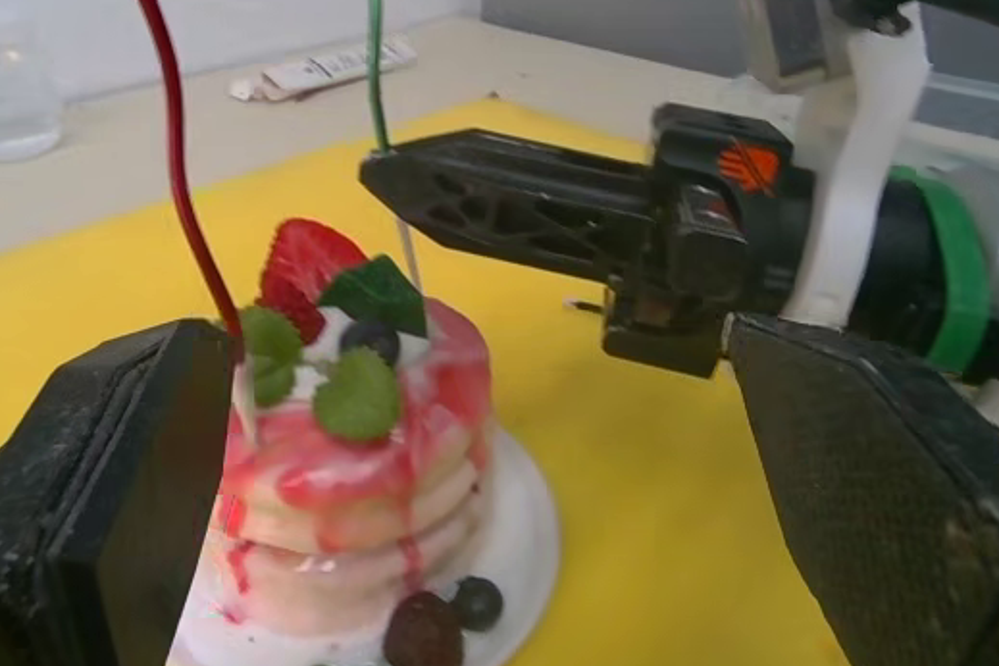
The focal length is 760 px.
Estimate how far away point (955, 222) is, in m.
0.158
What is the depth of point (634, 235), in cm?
17.7
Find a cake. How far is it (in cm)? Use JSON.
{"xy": [351, 501], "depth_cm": 16.8}
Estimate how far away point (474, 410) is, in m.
0.188
